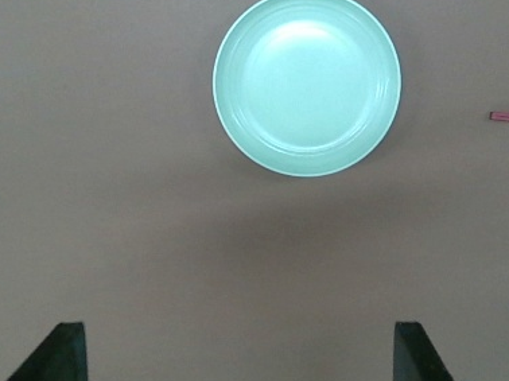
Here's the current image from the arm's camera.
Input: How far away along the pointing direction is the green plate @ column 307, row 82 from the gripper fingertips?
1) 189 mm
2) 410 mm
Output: 2
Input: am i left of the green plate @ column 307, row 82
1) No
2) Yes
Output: 2
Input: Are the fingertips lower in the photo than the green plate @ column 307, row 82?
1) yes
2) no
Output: 1
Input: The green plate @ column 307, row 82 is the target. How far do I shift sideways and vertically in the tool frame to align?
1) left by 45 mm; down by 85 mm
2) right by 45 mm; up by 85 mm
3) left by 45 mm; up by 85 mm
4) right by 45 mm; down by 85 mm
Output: 2
